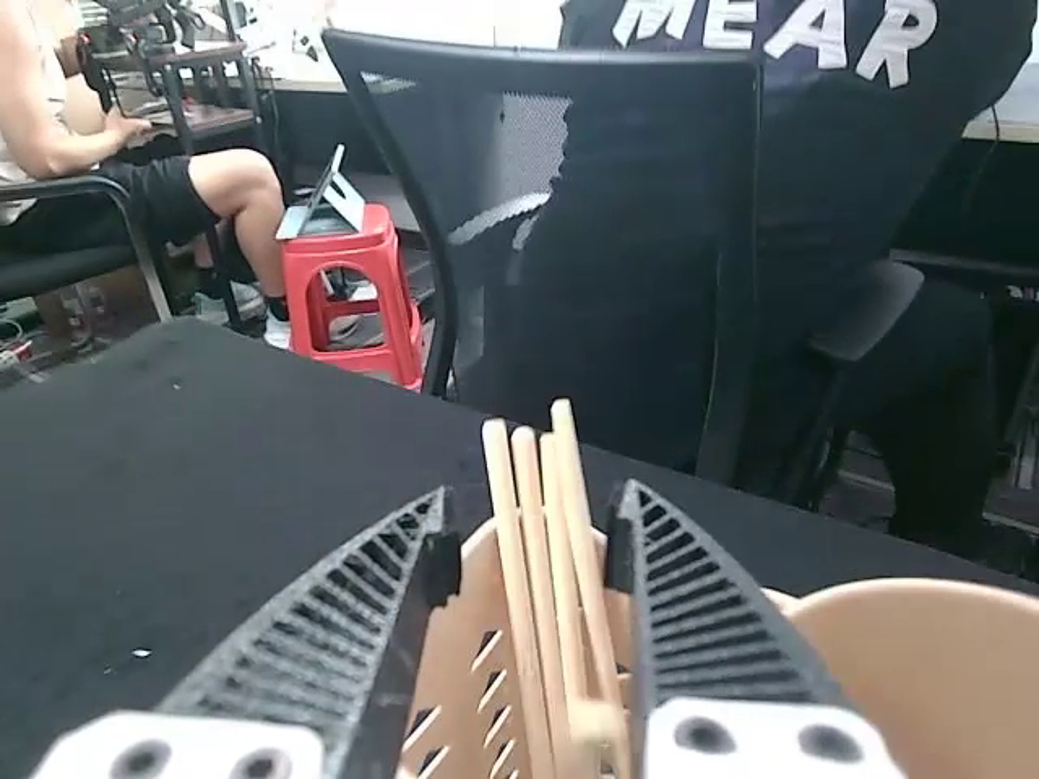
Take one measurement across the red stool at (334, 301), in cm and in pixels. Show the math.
Real span ~ 26.6 cm
Opposite edges: (287, 306), (408, 295)
Span in the image = sqrt((408 - 287)**2 + (306 - 295)**2) = 121 px
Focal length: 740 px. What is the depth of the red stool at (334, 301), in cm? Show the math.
Distance = focal length * real span / span in the image = 740 * 26.6 / 121 = 162.7 cm
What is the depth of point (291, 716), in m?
0.081
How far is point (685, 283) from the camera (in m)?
0.628
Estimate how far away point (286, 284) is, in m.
1.606
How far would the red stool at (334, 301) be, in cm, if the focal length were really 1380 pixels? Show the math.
Distance = focal length * real span / span in the image = 1380 * 26.6 / 121 = 303.4 cm
